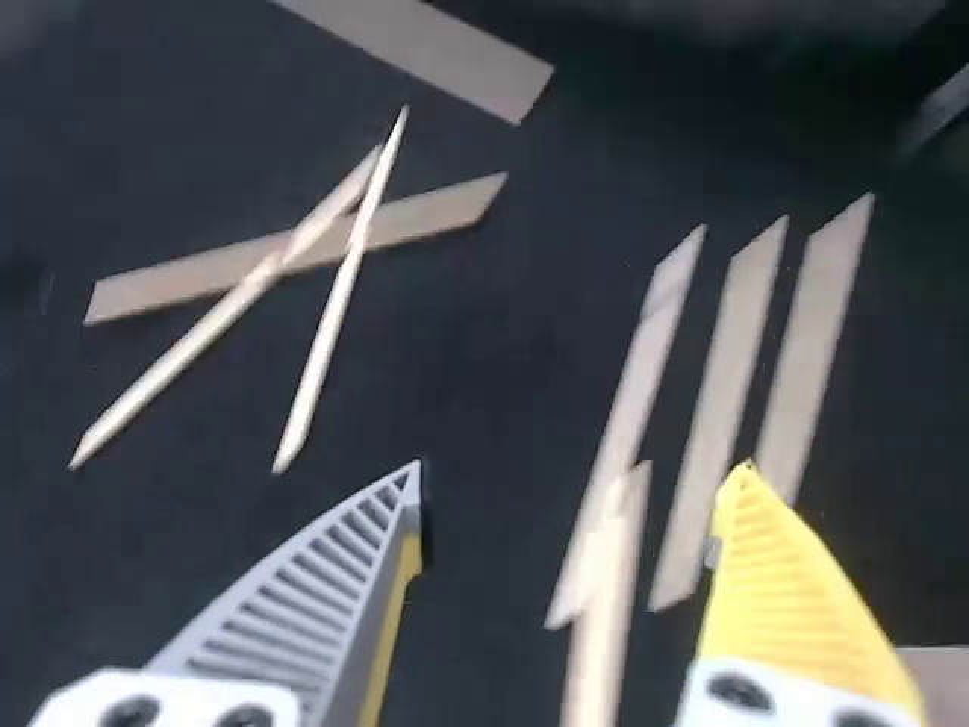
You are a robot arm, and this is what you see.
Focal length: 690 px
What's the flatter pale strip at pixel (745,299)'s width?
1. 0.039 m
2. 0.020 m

2

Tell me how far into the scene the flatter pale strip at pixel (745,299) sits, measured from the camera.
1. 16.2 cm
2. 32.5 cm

2

